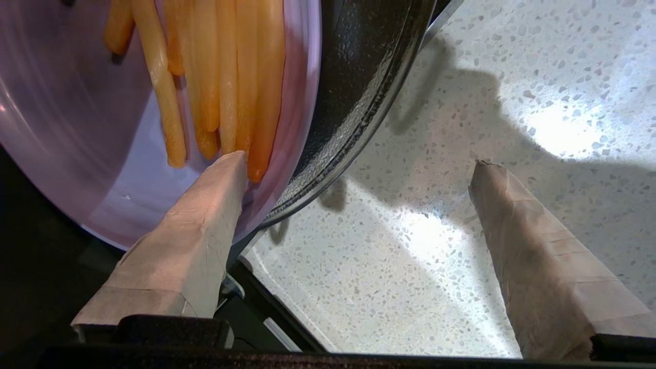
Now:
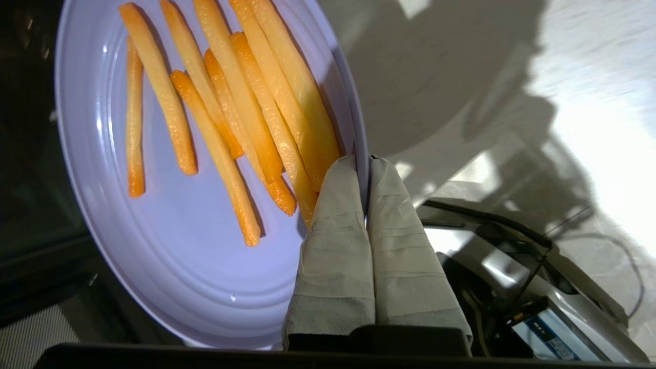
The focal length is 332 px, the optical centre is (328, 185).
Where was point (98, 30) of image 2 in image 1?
out of view
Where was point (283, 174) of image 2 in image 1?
moved
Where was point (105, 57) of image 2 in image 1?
out of view
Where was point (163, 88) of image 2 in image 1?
out of view
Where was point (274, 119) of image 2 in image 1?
moved
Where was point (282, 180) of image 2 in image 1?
moved
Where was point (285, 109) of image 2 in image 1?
moved
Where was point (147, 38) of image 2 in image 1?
out of view
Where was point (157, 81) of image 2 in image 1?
out of view
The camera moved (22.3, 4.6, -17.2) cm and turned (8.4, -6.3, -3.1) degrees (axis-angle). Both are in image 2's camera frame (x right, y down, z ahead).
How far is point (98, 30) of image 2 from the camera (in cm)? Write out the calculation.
Same point in image 1: out of view, so can't triangulate
Depth by eye ~ 17.2 cm
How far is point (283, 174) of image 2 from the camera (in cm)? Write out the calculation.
Same point in image 1: it moved, so can't triangulate
Depth by eye ~ 15.0 cm
